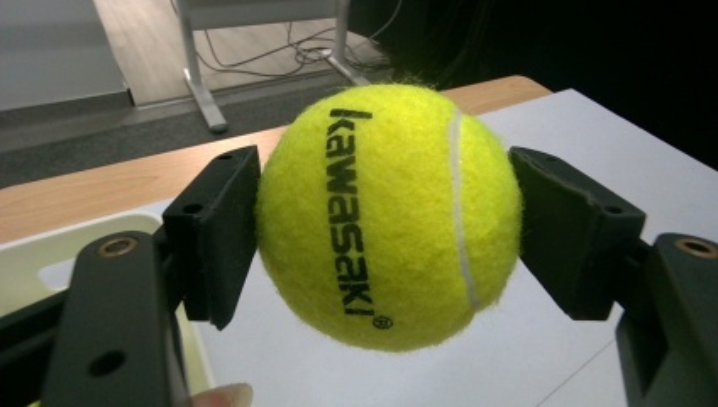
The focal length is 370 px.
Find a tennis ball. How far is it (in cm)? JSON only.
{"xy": [390, 195], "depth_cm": 6.3}
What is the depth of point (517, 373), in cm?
26.9
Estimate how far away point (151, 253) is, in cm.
6.8
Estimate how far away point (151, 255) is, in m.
0.07
